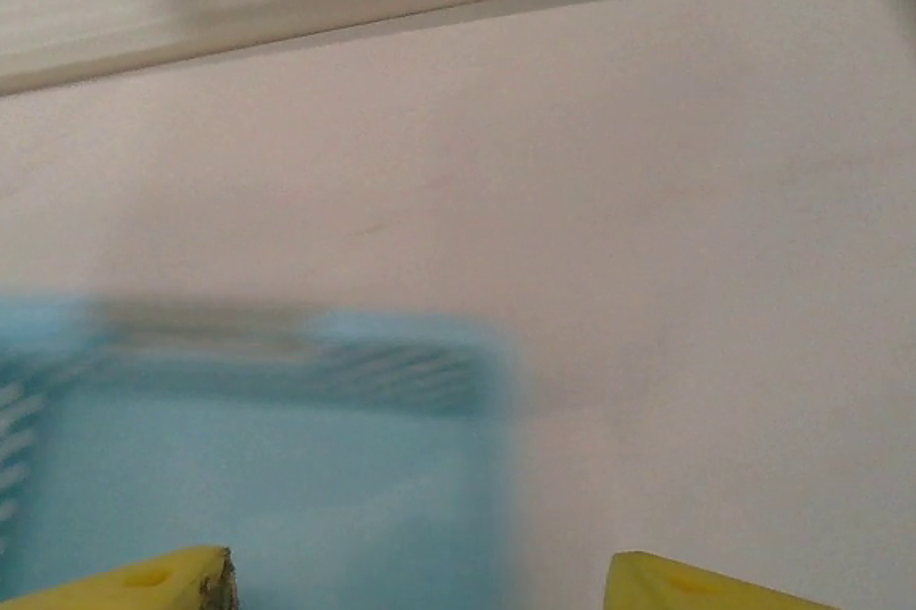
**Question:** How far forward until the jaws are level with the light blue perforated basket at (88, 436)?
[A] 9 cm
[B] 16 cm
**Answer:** B

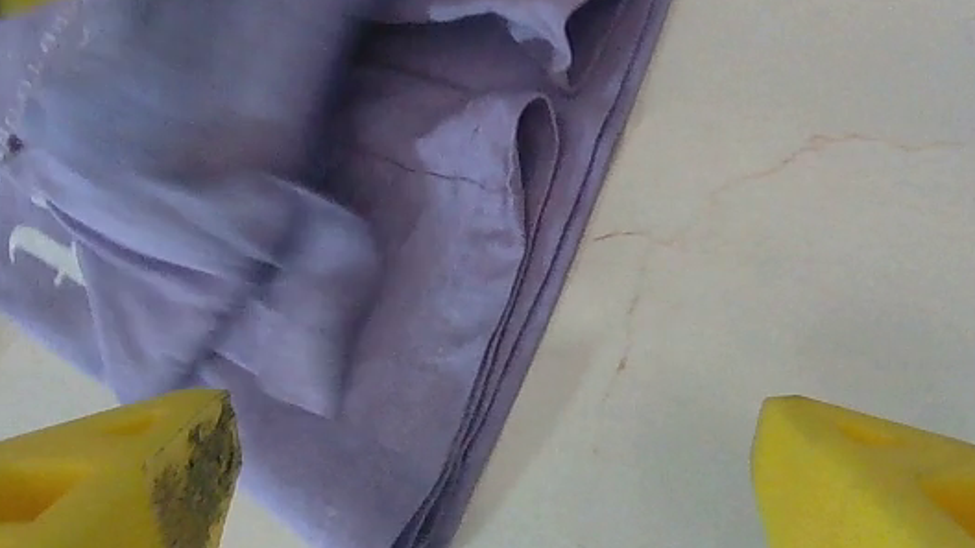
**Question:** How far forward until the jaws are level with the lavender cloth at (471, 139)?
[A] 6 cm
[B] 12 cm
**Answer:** B

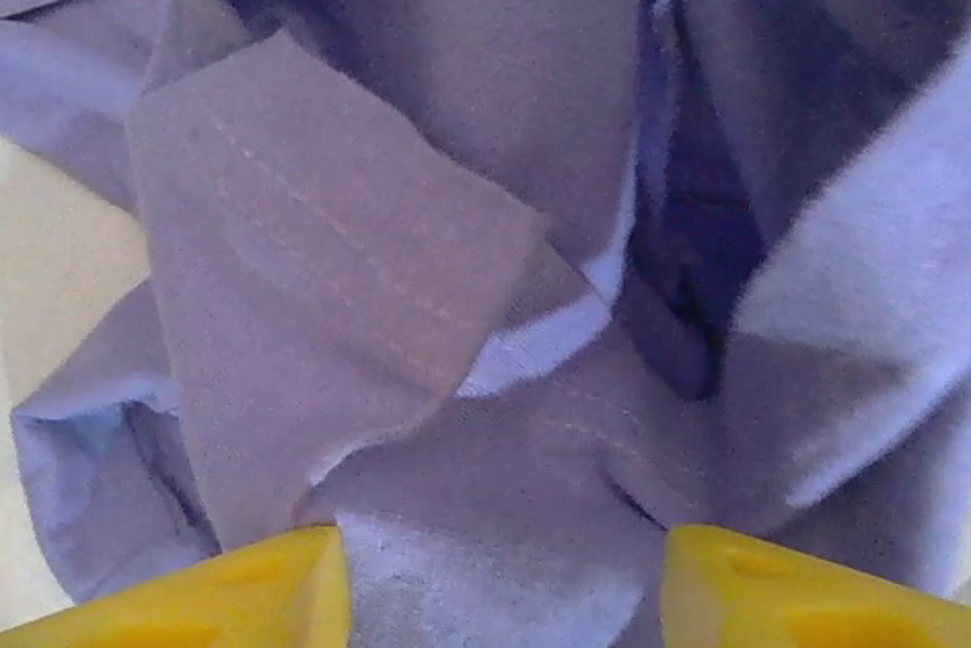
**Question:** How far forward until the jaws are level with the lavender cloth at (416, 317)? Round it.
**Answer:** 1 cm

